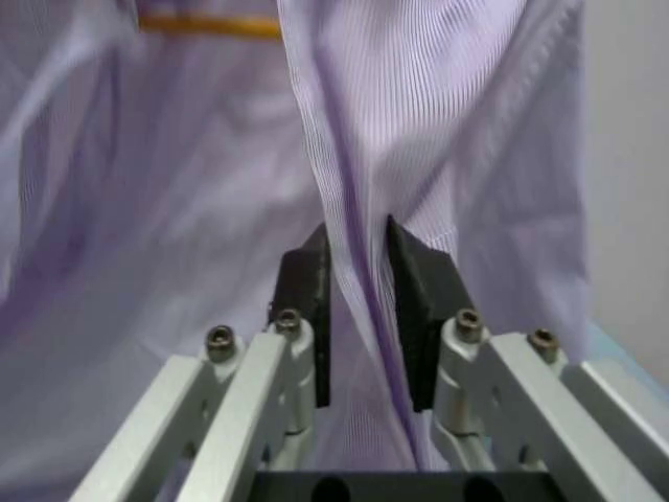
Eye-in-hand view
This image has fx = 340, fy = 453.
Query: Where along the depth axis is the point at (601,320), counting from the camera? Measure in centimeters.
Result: 51.3cm
